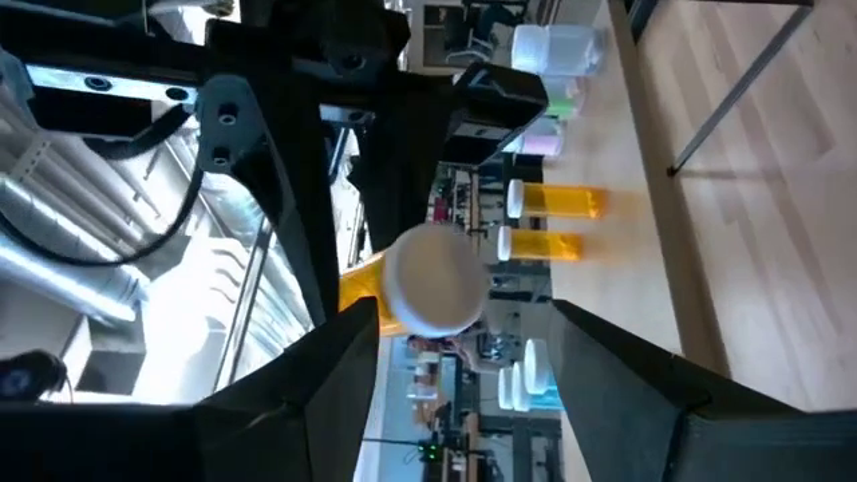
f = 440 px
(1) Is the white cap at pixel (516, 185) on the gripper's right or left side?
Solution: Right
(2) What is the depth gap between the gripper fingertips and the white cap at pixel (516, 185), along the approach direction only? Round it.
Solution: 20 cm
